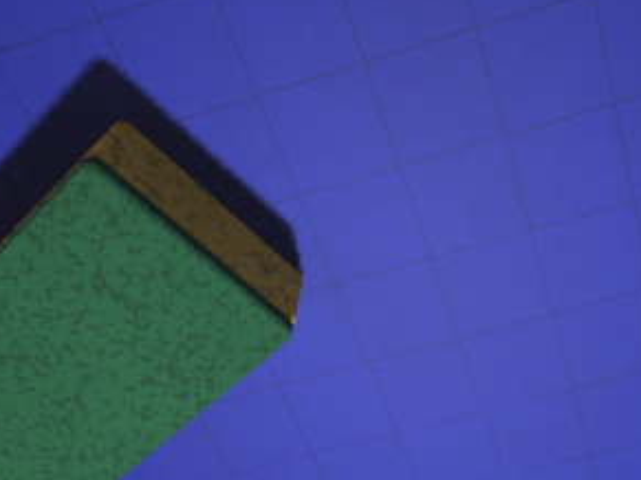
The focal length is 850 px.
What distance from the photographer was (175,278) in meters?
0.225

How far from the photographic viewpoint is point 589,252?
0.808ft

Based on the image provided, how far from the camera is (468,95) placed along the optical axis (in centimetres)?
22.8

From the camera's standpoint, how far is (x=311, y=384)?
10.91 inches

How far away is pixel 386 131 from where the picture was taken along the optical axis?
0.235 m

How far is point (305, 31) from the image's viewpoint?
22.5 centimetres

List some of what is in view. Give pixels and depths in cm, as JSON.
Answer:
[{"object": "sponge", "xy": [93, 331], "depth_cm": 23.5}]

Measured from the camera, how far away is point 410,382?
0.897 ft
